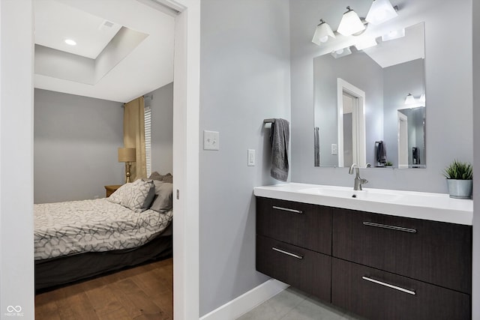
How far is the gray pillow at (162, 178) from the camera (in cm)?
368.2
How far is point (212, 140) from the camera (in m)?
1.567
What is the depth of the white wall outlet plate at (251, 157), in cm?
183.7
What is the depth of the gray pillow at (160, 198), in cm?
288.8
